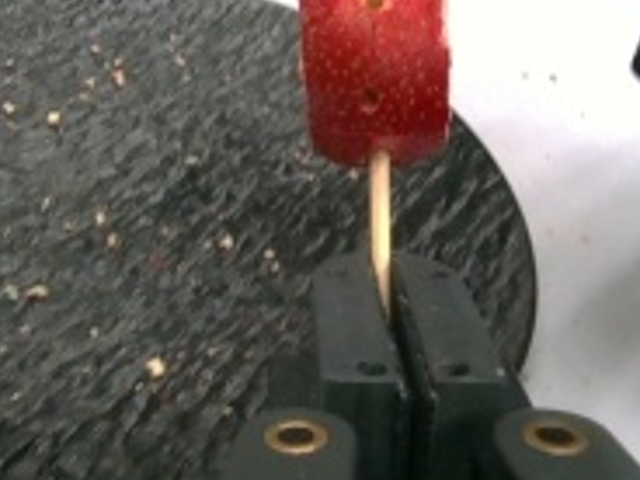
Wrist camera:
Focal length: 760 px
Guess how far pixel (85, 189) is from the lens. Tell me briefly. The depth of pixel (85, 189) is 20.7 cm.
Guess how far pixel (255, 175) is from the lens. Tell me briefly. The depth of pixel (255, 175) is 22.9 cm.
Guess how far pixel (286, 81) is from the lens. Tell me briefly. The depth of pixel (286, 81) is 26.2 cm.
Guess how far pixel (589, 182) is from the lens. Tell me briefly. The depth of pixel (589, 182) is 29.2 cm.
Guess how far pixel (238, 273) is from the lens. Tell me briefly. The depth of pixel (238, 273) is 19.9 cm.
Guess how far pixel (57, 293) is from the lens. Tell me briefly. The depth of pixel (57, 293) is 17.8 cm.
